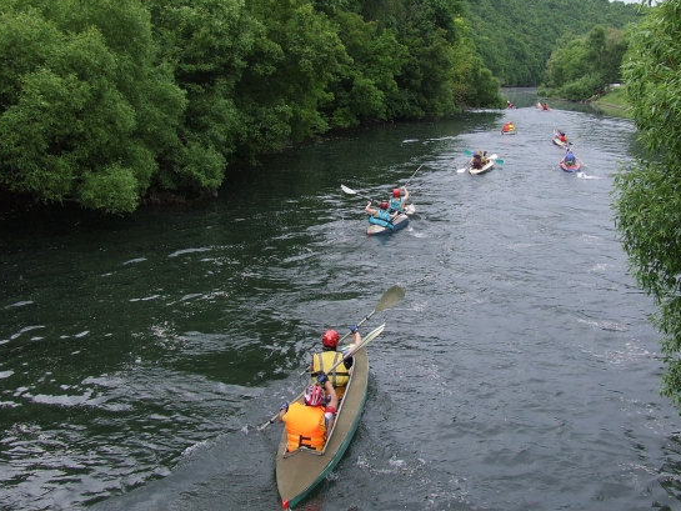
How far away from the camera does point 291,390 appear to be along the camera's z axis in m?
15.2

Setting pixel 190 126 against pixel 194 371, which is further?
pixel 190 126

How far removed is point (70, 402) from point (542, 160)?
133ft

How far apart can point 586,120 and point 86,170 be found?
2690 inches

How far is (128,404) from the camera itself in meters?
14.5

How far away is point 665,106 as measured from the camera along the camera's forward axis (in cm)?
866

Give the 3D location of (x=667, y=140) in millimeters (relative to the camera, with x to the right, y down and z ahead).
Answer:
(4968, -1745, 8980)

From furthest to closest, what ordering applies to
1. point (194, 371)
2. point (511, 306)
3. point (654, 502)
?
point (511, 306), point (194, 371), point (654, 502)

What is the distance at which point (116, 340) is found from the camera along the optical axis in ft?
57.8

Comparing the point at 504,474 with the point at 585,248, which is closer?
the point at 504,474

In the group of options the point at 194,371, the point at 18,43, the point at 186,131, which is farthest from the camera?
the point at 186,131

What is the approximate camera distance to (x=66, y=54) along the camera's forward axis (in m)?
24.9

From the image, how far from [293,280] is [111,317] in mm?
6386

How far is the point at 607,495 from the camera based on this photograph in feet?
38.6

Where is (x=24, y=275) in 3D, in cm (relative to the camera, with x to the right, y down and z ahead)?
(-1128, 72, 2212)

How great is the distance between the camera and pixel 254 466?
1238 cm

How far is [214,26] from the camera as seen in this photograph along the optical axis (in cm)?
3356

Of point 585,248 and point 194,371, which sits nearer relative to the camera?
point 194,371

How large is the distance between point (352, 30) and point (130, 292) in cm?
4963

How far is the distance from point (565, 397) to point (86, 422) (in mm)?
11456

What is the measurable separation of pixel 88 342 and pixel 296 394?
6.58m

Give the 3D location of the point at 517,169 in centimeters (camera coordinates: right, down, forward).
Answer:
(1290, -626, 4345)

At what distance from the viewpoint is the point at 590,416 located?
14258mm
